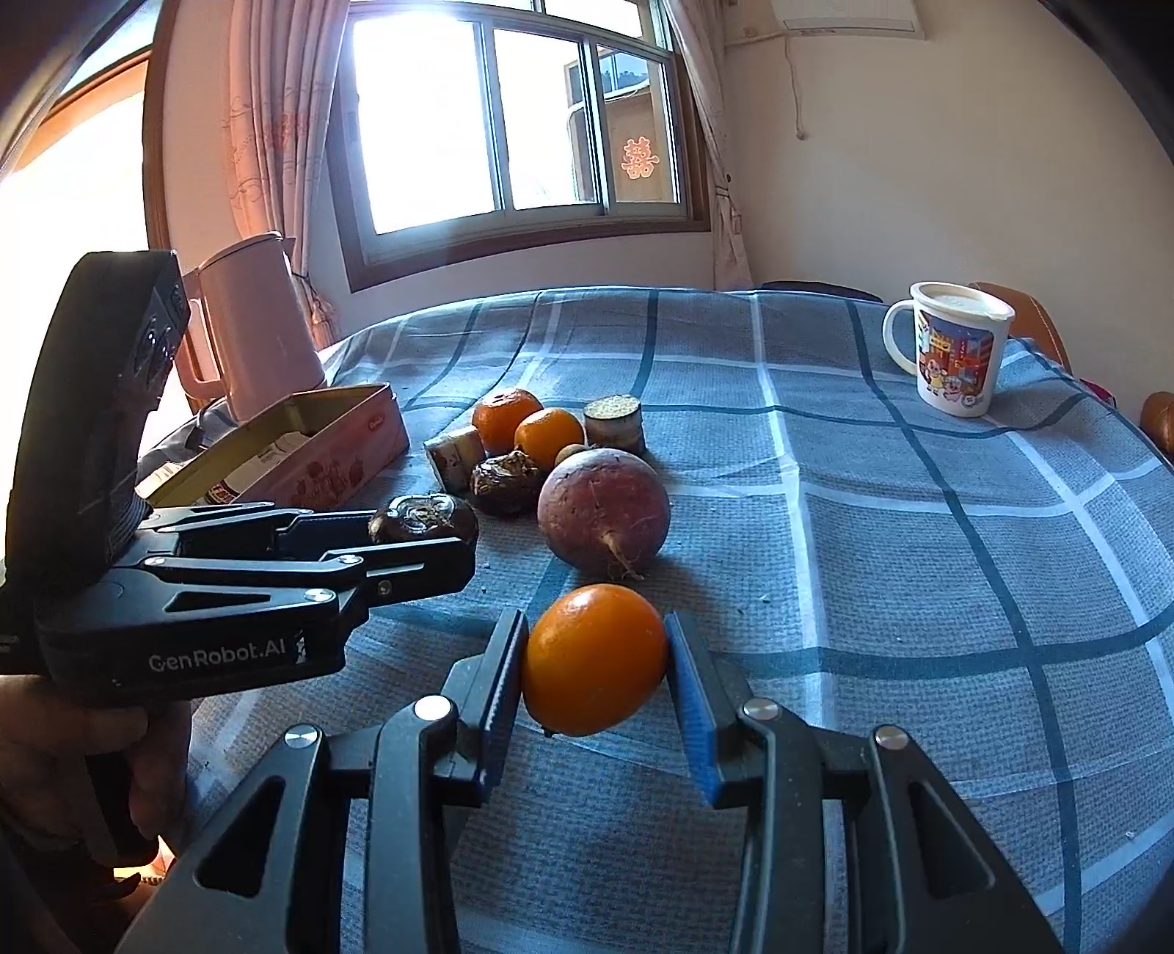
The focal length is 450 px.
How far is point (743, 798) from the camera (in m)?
0.06
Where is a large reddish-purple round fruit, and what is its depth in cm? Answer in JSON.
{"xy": [601, 505], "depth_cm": 16.1}
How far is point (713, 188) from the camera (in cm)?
188.8
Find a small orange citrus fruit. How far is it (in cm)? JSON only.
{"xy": [552, 428], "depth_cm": 24.6}
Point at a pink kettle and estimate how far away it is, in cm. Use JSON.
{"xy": [246, 329], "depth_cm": 38.5}
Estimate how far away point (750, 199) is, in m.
1.99
